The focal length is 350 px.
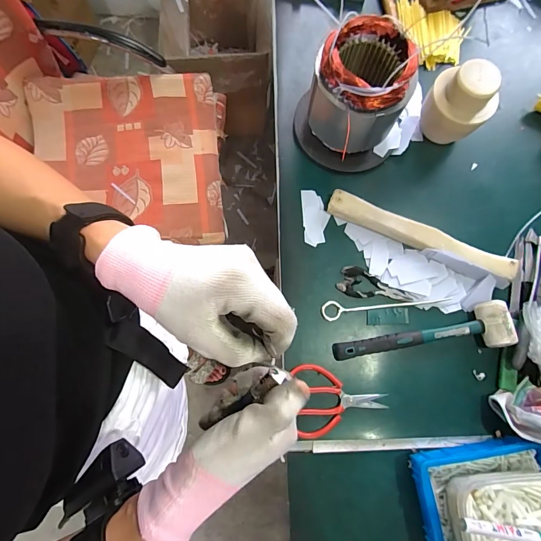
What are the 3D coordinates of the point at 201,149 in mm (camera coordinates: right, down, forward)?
(-170, -301, 857)

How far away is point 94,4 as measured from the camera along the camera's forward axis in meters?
1.41

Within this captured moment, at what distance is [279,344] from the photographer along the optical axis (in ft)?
0.73

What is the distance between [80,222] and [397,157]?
577mm

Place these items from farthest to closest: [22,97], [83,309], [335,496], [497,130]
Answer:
[22,97] > [497,130] > [335,496] > [83,309]

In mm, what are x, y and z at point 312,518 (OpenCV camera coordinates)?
(62, 368, 513)

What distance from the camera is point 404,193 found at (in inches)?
25.03

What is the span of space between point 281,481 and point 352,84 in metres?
1.20

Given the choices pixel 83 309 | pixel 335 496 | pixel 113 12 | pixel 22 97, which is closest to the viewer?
pixel 83 309

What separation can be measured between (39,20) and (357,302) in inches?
35.06

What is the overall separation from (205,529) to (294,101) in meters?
1.28

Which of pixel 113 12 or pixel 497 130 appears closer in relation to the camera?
pixel 497 130

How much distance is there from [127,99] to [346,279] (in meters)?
0.69

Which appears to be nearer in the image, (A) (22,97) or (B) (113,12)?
(A) (22,97)

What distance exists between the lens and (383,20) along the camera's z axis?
0.50 metres

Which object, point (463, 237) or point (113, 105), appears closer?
point (463, 237)

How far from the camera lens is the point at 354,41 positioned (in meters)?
0.54

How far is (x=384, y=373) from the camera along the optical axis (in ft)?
1.83

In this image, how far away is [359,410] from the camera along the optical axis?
0.54m

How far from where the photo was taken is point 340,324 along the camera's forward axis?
1.912 feet

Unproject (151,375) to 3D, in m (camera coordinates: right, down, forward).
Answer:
(-0.141, 0.124, 0.408)

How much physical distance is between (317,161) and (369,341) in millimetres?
336

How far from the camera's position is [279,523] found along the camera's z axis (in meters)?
1.15
